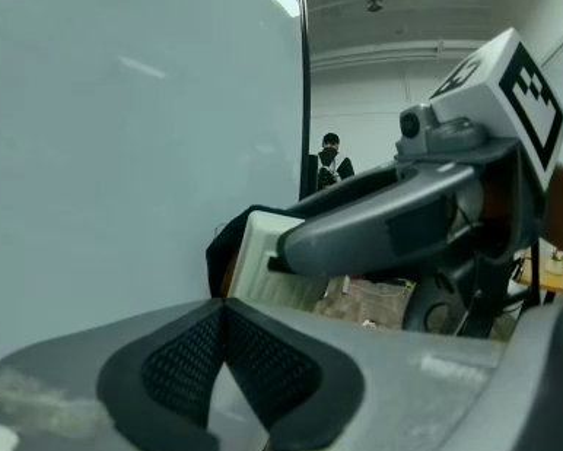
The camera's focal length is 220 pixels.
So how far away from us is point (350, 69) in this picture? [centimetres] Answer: about 277.8 cm
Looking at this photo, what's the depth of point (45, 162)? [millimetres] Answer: about 68 mm
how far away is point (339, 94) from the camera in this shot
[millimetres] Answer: about 2883 mm
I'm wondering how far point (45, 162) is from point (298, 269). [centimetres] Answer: about 13.9 cm
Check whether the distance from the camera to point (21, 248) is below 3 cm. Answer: no
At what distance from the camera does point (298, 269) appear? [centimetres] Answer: about 10.1 cm
